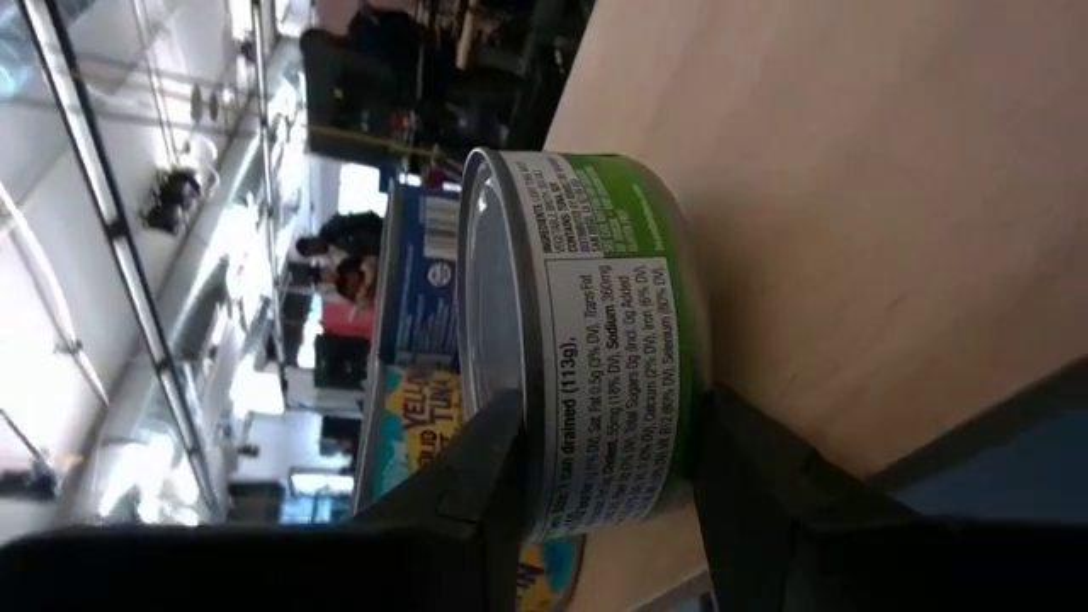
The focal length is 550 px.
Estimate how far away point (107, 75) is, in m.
3.134
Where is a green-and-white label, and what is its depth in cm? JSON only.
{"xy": [614, 320], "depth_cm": 9.0}
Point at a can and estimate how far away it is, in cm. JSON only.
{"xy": [580, 294], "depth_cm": 9.0}
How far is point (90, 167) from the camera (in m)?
2.794
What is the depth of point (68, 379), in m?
3.369
